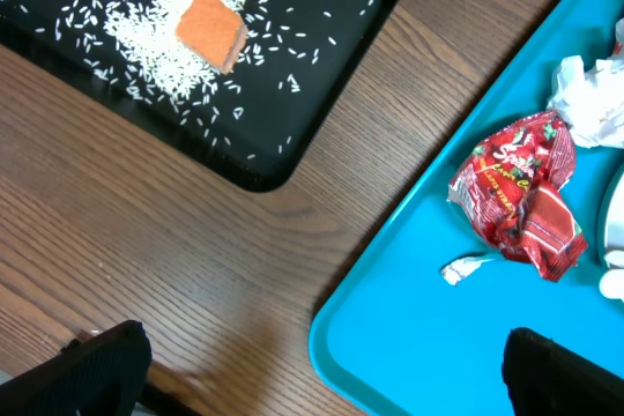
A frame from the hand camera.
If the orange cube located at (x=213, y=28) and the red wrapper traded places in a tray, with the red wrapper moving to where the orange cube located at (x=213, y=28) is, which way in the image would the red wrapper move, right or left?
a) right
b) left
b
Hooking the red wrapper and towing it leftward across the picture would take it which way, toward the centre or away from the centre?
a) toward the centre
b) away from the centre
a
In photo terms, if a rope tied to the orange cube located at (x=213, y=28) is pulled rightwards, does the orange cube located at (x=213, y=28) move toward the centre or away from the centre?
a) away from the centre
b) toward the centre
b
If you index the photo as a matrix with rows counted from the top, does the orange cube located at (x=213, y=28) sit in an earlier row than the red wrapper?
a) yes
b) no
a
